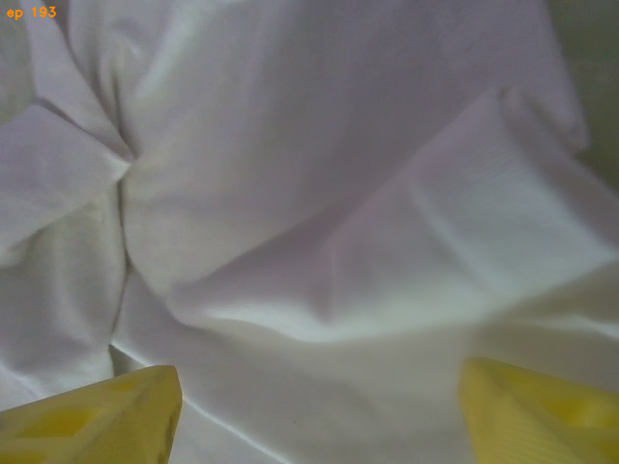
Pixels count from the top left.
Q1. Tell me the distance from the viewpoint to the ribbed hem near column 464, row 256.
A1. 7cm

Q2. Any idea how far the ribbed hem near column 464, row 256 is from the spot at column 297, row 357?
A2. 9cm

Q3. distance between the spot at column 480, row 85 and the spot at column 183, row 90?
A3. 11cm

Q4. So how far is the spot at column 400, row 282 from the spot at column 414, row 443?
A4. 7cm

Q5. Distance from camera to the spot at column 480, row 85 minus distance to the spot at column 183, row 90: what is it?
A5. -5cm

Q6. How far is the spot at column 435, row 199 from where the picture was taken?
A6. 7cm

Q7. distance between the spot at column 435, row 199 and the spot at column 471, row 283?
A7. 2cm

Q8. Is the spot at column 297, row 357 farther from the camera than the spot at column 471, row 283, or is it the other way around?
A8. The spot at column 297, row 357

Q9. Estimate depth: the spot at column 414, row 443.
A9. 12cm

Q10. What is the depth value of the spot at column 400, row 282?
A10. 8cm

